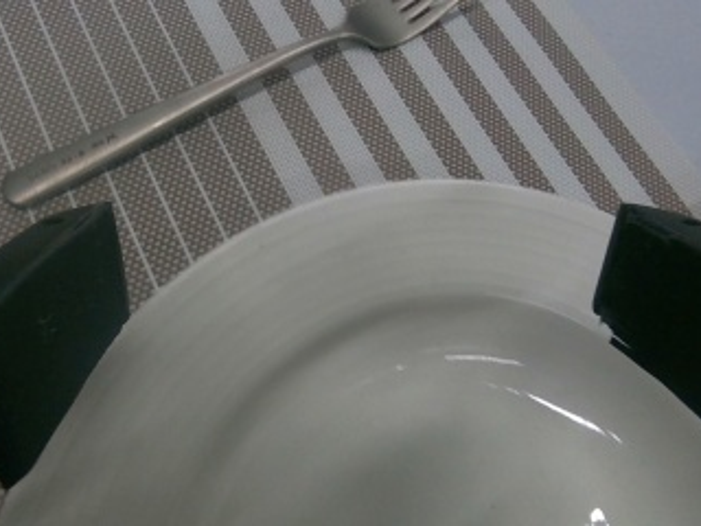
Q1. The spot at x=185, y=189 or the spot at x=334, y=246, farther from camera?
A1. the spot at x=185, y=189

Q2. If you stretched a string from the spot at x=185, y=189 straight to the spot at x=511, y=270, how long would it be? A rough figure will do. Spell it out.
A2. ten centimetres

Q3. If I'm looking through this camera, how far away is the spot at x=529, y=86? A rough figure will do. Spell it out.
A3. nineteen centimetres

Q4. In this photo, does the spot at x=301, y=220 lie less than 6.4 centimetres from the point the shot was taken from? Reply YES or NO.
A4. NO

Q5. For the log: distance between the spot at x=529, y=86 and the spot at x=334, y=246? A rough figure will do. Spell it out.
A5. twelve centimetres

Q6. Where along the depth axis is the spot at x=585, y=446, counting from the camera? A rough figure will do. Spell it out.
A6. fourteen centimetres

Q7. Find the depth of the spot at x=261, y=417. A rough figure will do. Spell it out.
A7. twelve centimetres

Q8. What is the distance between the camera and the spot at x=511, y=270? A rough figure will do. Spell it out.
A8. thirteen centimetres

